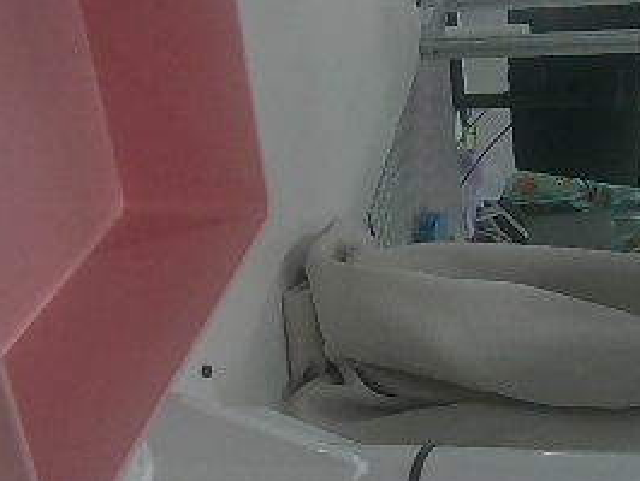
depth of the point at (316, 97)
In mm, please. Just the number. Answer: 1231
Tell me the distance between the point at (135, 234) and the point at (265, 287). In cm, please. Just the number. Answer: 34.3
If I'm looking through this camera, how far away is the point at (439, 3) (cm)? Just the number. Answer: 207.3
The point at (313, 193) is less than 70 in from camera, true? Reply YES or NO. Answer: YES
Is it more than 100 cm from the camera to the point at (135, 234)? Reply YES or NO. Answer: NO
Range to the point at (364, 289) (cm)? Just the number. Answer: 106.8
